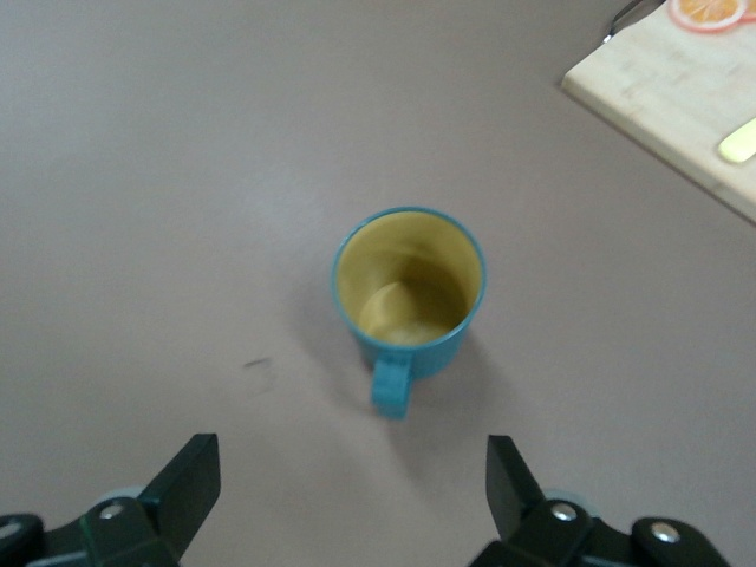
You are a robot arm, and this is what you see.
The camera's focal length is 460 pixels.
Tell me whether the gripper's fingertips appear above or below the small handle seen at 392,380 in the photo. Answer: Below.
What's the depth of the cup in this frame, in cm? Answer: 33.2 cm.
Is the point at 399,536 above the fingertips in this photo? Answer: No.
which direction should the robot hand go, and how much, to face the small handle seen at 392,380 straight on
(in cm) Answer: Right by 1.6 cm, up by 1.0 cm.
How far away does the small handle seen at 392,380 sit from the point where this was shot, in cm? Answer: 23.1 cm.
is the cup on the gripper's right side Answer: Yes.
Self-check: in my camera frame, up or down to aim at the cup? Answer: Up.
